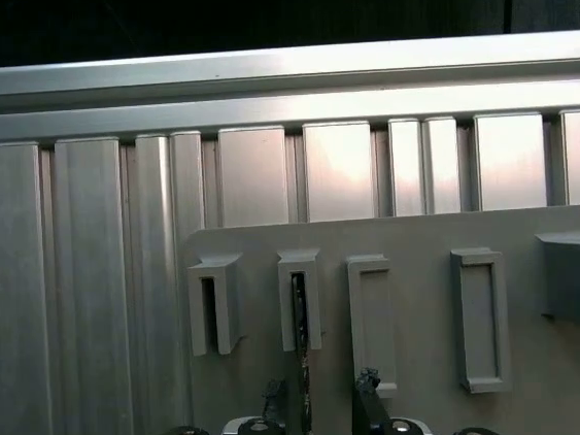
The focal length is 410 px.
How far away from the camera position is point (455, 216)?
182 mm

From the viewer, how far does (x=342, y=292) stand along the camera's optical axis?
18.2cm

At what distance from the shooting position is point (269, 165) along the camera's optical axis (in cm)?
19.1

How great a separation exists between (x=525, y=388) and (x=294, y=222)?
0.422 feet

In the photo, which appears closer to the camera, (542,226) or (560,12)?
(542,226)

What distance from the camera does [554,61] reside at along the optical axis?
7.35 inches

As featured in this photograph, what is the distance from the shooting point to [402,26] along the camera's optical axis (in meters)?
1.029

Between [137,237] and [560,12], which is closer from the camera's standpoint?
[137,237]

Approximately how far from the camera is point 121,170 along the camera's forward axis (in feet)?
0.643

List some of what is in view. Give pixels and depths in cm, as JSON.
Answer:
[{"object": "flat grey fixture plate", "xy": [422, 315], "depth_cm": 18.1}, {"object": "slotted grey holder block", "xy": [314, 300], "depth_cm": 16.2}]

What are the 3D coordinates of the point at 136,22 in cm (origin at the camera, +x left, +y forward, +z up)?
(39.0, 103.8, 49.6)

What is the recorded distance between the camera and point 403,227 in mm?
183

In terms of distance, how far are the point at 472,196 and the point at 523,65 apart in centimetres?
6.5

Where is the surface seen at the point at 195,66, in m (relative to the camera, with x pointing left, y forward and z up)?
(0.044, 0.192, 0.071)

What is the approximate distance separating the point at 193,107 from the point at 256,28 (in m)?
0.945

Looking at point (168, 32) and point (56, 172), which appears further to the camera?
point (168, 32)

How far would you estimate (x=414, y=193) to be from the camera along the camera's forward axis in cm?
18.9
